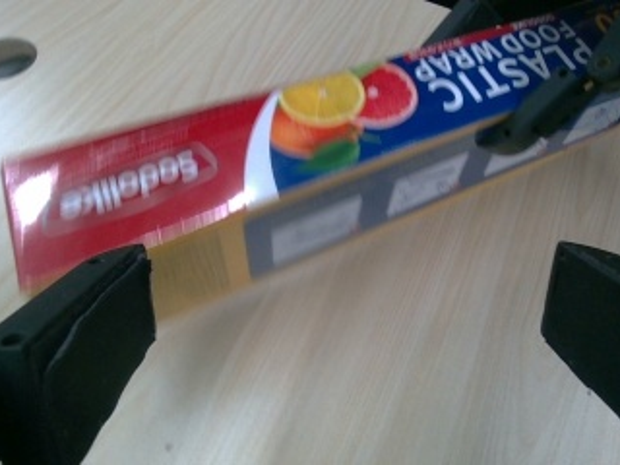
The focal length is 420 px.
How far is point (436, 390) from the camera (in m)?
0.228
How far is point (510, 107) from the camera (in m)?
0.158
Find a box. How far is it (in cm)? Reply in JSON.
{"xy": [250, 181], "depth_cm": 14.1}
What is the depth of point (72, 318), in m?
0.065
